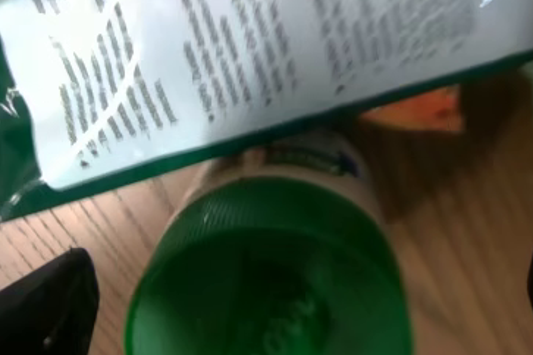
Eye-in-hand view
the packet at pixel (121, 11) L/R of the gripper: left
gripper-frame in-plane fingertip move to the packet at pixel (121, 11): 1.7 inches to the left; 1.8 inches up
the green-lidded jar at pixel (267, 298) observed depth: 3.6 inches
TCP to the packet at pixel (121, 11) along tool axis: 1.6 inches
